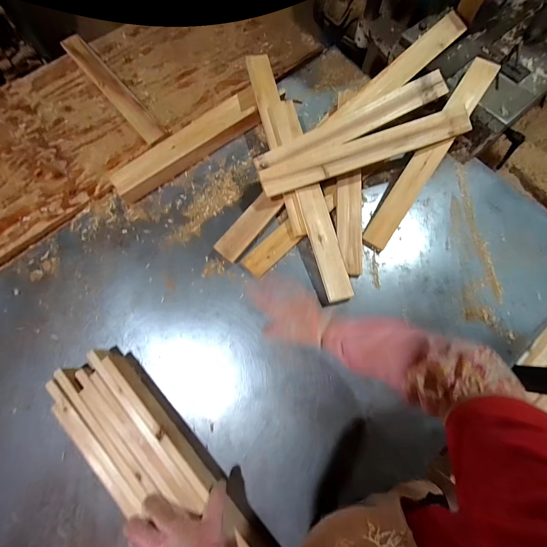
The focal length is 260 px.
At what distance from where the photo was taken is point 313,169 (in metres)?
0.584

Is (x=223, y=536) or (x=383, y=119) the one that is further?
(x=383, y=119)

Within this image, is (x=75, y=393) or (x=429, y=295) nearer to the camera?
(x=75, y=393)

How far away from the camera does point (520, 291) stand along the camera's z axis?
583 mm

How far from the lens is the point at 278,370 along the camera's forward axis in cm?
55.2

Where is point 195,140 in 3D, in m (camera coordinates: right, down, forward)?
(-0.201, -0.343, 0.664)

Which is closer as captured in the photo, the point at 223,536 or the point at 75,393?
the point at 223,536

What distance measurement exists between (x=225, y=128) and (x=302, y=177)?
0.842 feet

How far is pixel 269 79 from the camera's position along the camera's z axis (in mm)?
645

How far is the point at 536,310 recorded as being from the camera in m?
0.560

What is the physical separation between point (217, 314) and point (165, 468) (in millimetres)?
291

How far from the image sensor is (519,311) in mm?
564

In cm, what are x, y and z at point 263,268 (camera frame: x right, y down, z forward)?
(-2.3, -1.1, 60.0)

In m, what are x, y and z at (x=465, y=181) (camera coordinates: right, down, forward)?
(0.495, -0.236, 0.665)

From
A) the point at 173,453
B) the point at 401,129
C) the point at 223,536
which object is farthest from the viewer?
the point at 401,129

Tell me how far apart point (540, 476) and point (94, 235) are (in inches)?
30.59

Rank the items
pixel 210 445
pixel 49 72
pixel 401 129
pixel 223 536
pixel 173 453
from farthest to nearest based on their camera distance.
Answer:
1. pixel 49 72
2. pixel 401 129
3. pixel 210 445
4. pixel 173 453
5. pixel 223 536

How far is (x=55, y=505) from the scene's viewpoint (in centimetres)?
48.9

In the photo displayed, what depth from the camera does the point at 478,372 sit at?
0.275m

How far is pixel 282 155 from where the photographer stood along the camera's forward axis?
0.586 meters

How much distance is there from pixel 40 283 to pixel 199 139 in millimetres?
504

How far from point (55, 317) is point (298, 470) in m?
0.604

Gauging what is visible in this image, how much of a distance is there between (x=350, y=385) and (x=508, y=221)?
0.562 metres
